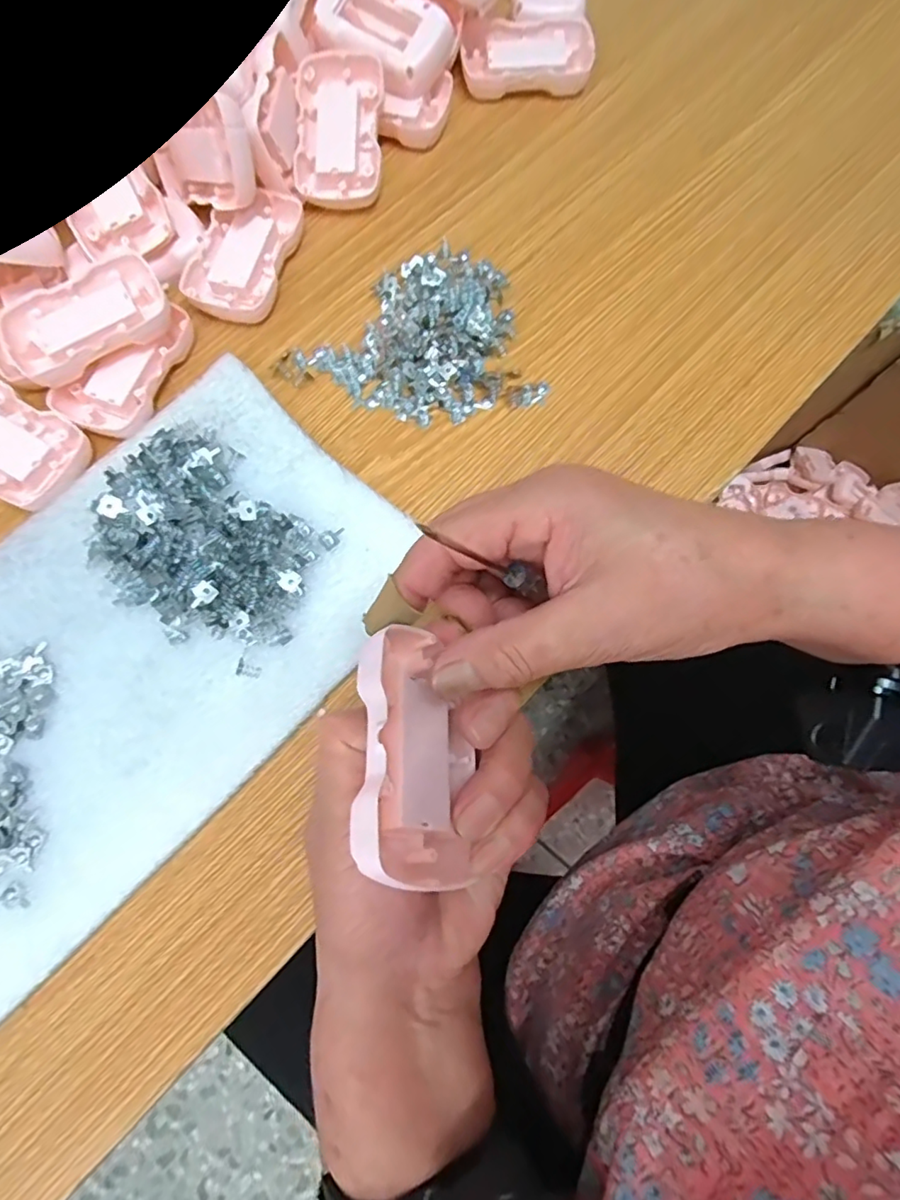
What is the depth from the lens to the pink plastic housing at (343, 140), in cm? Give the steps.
Edges: (340, 50), (336, 210)
Actual size parallel to the image plane ≈ 10.1 cm
Size in the image = √((340 − 336)² + (210 − 50)²) = 160 px
Focal length ≈ 560 px
Depth = focal length × actual size / size in the image = 560 × 10.1 / 160 = 35.4 cm
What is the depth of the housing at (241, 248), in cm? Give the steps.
Edges: (269, 190), (217, 318)
Actual size parallel to the image plane ≈ 8.5 cm
Size in the image = √((269 − 217)² + (318 − 190)²) = 138 px
Depth = focal length × actual size / size in the image = 560 × 8.5 / 138 = 34.5 cm
